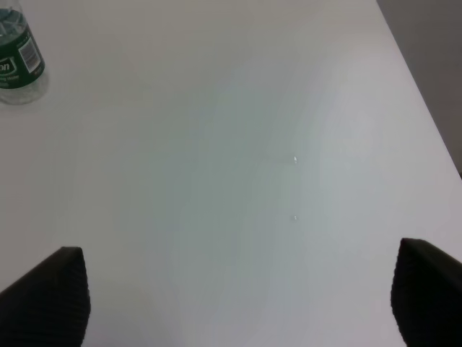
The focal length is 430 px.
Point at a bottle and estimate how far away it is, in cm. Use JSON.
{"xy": [23, 71], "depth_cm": 43.3}
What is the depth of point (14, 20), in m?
0.405
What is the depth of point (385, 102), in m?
0.484
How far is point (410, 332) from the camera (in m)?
0.114
